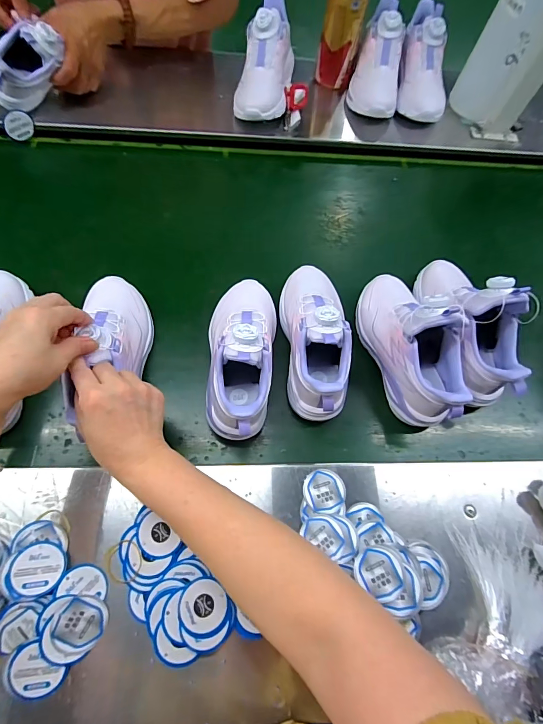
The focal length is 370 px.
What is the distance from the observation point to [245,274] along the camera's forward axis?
0.577 m

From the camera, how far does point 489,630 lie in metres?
0.368

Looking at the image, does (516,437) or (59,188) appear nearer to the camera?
(516,437)

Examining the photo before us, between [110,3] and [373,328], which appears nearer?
[373,328]

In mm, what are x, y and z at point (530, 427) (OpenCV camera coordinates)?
(356, 91, 512)

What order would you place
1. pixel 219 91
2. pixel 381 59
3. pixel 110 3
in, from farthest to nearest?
1. pixel 219 91
2. pixel 381 59
3. pixel 110 3

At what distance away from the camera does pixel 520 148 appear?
720mm

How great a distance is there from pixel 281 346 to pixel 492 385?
273 millimetres

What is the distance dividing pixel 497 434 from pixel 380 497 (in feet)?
0.659

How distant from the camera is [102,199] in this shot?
0.591 metres

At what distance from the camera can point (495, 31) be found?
24.13 inches

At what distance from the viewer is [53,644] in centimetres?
33.2

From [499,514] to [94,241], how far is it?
2.159ft

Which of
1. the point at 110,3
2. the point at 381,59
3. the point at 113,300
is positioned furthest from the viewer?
the point at 381,59

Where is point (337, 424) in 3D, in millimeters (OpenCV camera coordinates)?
(86, 83, 488)

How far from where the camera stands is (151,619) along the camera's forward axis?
351 mm

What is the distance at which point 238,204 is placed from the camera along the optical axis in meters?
0.626

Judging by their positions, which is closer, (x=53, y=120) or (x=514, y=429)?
(x=514, y=429)

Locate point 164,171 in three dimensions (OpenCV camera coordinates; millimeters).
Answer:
(-184, -326, 635)

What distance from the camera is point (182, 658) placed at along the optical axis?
34.4 centimetres

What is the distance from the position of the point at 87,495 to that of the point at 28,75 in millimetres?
633

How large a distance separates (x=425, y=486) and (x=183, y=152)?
65.8cm

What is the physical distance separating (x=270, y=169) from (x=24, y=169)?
1.367 ft
